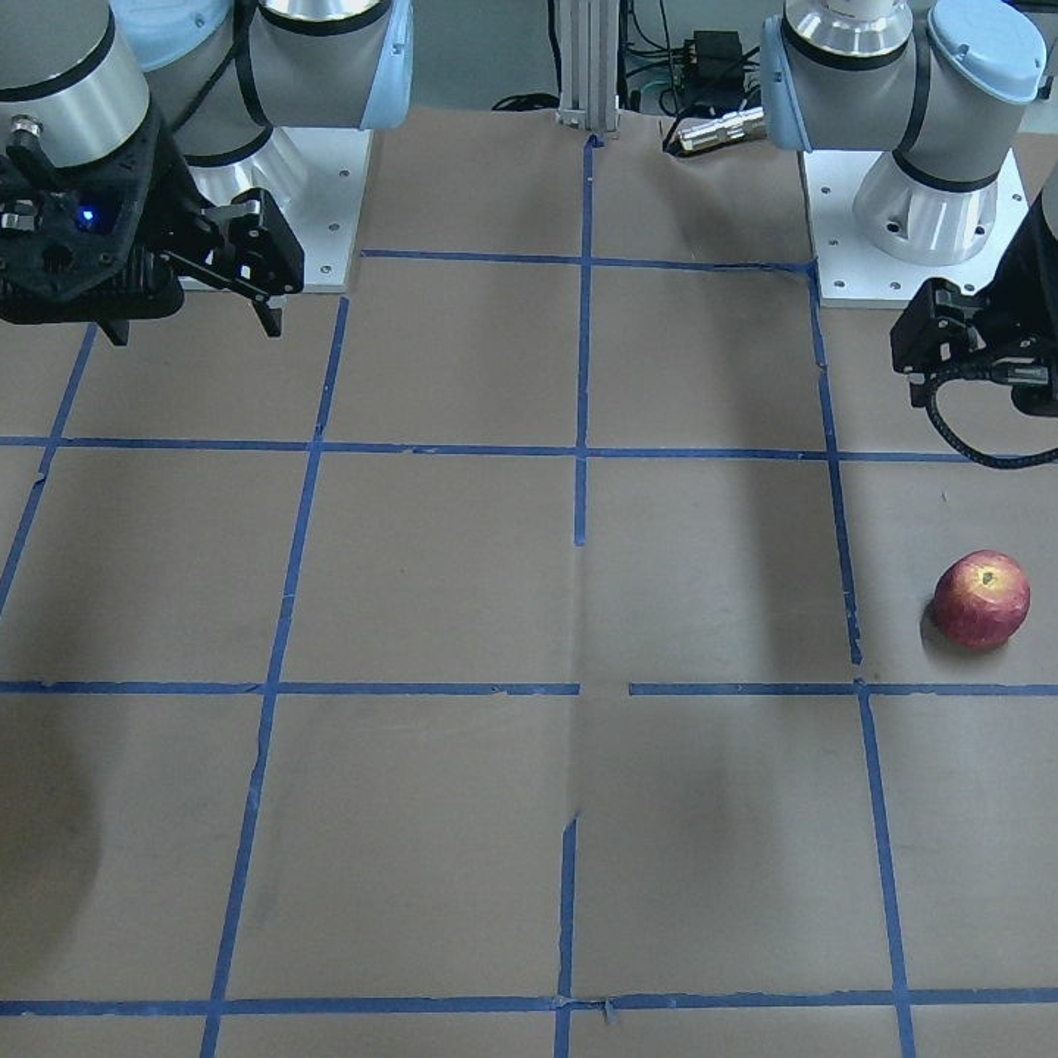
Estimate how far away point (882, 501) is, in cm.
95.7
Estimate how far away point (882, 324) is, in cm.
106.7
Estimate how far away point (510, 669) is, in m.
0.860
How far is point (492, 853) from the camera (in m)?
0.782
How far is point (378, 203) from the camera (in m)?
1.113
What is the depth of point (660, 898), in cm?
77.3
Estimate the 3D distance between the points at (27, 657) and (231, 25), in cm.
57.0
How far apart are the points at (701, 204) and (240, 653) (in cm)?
67.4
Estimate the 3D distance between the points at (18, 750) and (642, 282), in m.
0.710
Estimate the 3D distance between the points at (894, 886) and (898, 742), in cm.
11.5
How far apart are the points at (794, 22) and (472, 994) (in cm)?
84.3
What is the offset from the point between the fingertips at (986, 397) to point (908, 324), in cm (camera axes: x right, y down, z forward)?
-6.7, -3.3, -6.9
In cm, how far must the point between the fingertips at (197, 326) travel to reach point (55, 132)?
19.6
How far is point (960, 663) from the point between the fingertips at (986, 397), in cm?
30.4
